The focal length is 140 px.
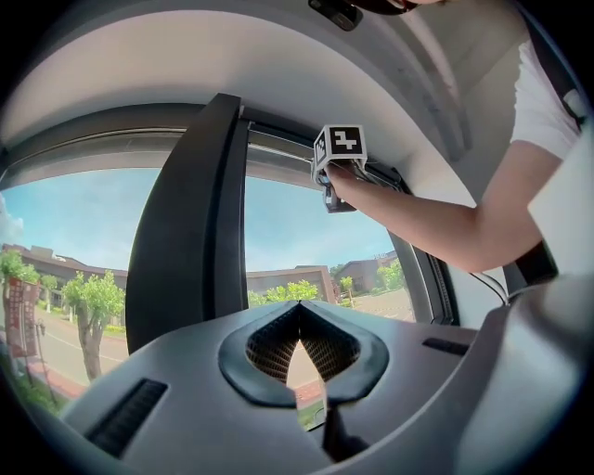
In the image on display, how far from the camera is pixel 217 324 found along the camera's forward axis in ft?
0.209

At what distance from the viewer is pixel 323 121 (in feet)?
1.346

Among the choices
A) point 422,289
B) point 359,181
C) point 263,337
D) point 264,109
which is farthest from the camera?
point 422,289

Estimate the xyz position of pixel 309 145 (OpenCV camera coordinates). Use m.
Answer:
(0.033, -0.274, 0.383)

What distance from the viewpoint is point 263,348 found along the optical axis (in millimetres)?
65

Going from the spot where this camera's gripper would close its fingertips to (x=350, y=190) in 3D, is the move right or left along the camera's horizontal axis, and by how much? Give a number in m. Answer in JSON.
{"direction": "right", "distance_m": 0.087}

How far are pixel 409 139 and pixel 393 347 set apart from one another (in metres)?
0.832

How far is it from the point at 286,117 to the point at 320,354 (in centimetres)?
56.3

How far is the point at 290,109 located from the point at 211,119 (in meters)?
0.264

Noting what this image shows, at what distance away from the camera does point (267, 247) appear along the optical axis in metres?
0.411

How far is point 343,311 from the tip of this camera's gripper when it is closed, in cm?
3.5

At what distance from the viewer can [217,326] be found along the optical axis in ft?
0.205

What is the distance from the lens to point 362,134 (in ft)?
0.632

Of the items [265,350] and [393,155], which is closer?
[265,350]

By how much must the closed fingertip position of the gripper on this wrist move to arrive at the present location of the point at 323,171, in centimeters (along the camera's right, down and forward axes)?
(4.2, -18.3, 15.7)

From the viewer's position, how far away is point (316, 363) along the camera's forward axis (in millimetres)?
85

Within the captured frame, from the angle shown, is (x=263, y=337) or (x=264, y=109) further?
(x=264, y=109)

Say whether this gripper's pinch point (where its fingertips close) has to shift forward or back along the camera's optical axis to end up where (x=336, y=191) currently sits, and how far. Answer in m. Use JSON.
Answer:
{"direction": "forward", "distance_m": 0.162}

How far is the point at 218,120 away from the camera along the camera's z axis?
22.5cm

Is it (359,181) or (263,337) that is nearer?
(263,337)

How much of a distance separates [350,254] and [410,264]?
0.371m

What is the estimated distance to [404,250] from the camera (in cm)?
63.4

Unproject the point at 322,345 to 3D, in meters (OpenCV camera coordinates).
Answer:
(0.016, 0.072, 0.077)

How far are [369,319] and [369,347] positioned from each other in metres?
0.023

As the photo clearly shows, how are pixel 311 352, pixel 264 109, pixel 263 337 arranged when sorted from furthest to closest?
pixel 264 109
pixel 311 352
pixel 263 337

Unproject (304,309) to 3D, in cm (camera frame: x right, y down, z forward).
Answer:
(0.4, 5.3, 9.4)

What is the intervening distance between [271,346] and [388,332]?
0.217 ft
